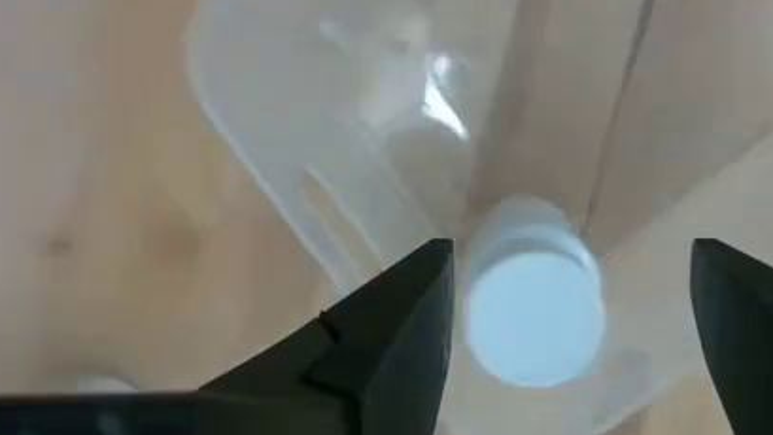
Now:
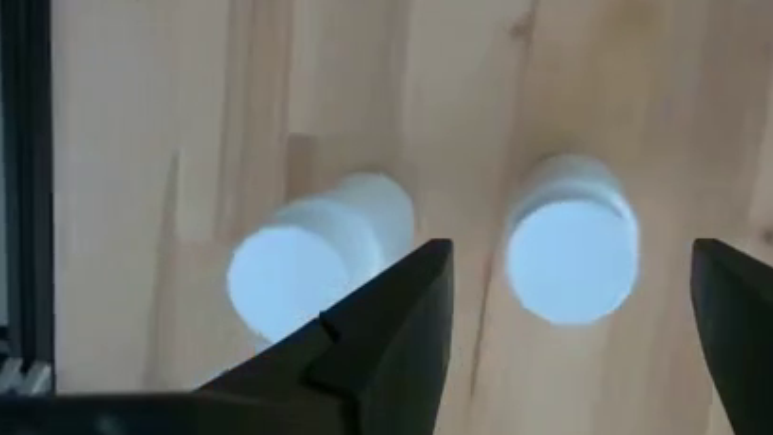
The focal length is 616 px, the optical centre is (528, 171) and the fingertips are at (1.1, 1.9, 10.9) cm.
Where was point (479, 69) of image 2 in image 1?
[10, 278]
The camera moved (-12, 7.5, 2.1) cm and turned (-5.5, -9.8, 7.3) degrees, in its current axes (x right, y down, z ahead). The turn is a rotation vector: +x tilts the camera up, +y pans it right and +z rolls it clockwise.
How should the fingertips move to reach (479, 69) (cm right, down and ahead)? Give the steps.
Match in image 1: (10, 278)
Lens distortion: small
Corrected for the turn = (10, 278) rotated by (5.5, 9.8, -7.3) degrees = (186, 260)
Shift in x = 186 − 479 = -293 px
Pixels from centre = 186 − 528 = -342 px
Depth = (focal length × move right − pixels from centre × move ahead) ÷ shift = (616 × (-12) − (-342) × 2.1) ÷ (-293) = (-7392 − (-718.2)) ÷ (-293) = -6673.8 ÷ (-293) = 22.8 cm
Right of the camera = (x − centre x) × depth ÷ focal length = (479 − 528) × 22.8 ÷ 616 = -1.8 cm
Down from the camera = (y − centre y) × depth ÷ focal length = (69 − 171) × 22.8 ÷ 616 = -3.8 cm
From the fingertips = (right, down, depth) − fingertips = (-1.8, -3.8, 22.8) − (1.1, 1.9, 10.9) = (-2.9, -5.7, 11.9) cm
Between the fingers? no
